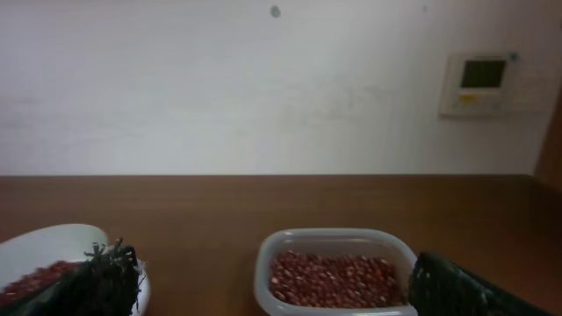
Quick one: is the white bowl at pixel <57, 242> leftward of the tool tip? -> yes
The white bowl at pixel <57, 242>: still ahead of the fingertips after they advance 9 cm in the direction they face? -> yes
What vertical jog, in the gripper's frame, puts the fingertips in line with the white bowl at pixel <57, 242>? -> 15.1 cm down
